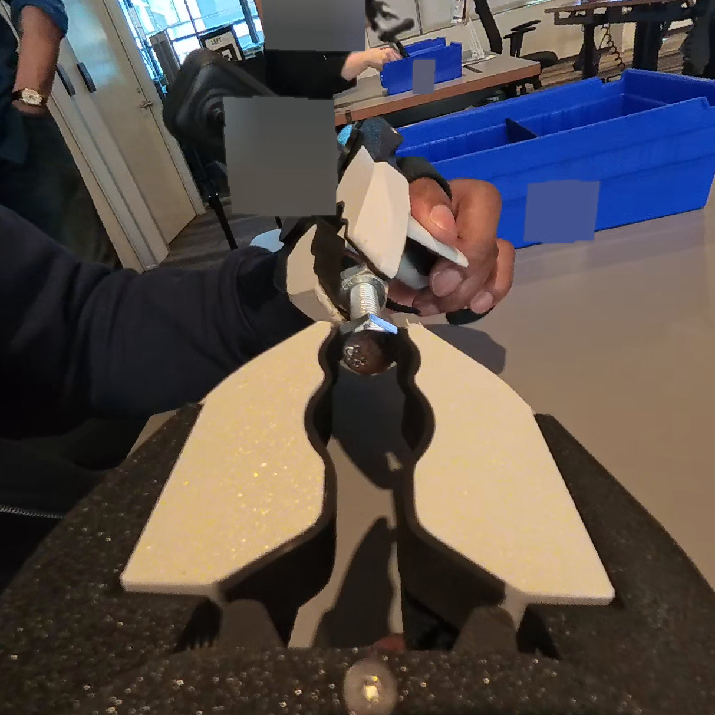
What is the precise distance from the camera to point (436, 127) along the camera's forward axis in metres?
0.58

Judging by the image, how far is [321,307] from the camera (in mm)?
180

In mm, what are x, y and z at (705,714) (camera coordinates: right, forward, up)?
(39, 52, -39)

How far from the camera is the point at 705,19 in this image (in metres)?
2.79

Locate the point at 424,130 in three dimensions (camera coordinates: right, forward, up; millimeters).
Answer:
(85, 587, 281)

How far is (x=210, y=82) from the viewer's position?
23.0cm

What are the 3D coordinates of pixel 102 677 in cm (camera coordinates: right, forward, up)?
(-2.9, 5.4, -3.6)

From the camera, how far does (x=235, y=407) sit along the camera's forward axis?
9.4 centimetres

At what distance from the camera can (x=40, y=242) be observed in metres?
0.36

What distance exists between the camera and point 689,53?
3025 millimetres

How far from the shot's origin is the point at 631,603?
2.45 inches

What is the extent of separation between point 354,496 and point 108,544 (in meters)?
0.21

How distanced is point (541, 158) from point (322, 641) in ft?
1.31

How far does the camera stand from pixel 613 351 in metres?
0.31
